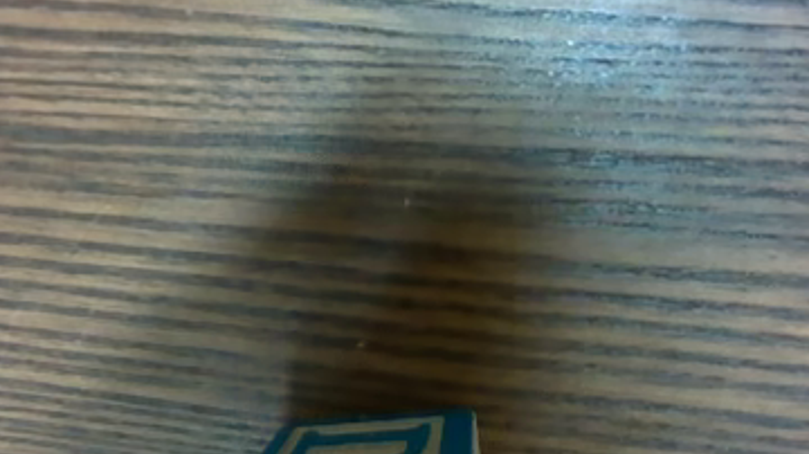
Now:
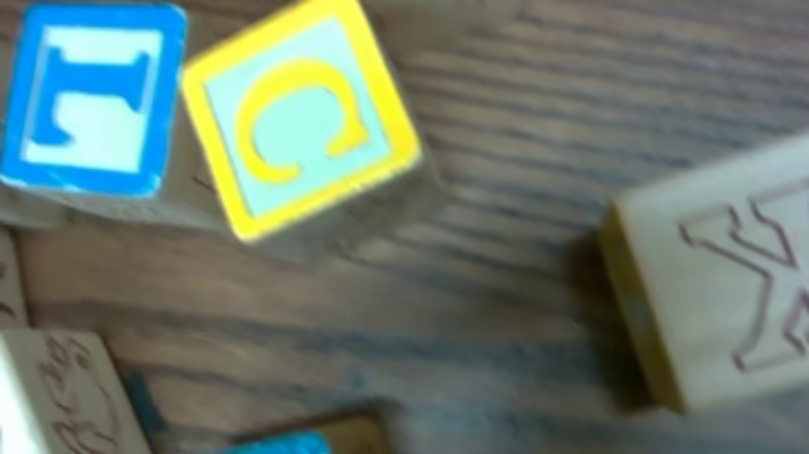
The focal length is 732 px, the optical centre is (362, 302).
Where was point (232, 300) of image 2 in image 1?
out of view
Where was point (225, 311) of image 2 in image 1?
out of view
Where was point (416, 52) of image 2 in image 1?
out of view
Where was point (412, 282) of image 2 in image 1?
out of view
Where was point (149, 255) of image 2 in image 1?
out of view
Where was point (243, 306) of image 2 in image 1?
out of view
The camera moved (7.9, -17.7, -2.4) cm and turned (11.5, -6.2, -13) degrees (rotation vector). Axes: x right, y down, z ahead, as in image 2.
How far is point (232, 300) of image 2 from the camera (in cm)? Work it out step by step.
Same point in image 1: out of view, so can't triangulate
Depth ~ 13.8 cm
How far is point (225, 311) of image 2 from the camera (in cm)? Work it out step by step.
Same point in image 1: out of view, so can't triangulate
Depth ~ 13.8 cm
